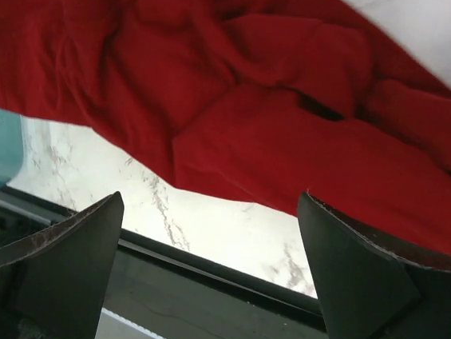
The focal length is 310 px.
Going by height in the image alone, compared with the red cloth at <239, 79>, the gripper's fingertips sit lower.
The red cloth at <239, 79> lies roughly 0.130 m from the fingertips.
